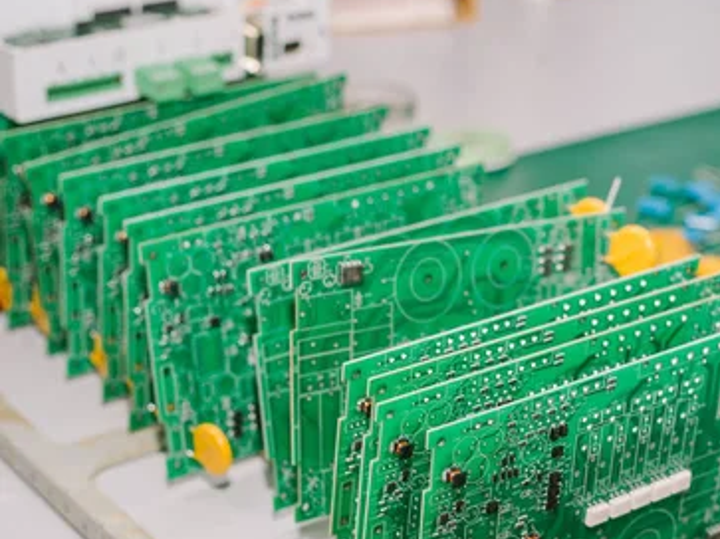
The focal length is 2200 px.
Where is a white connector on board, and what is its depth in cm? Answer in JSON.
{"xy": [637, 498], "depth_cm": 71.9}
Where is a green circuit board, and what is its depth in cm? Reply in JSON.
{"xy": [471, 399], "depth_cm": 69.2}
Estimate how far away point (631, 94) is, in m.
1.059
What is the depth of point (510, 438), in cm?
68.6
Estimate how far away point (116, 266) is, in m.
0.762
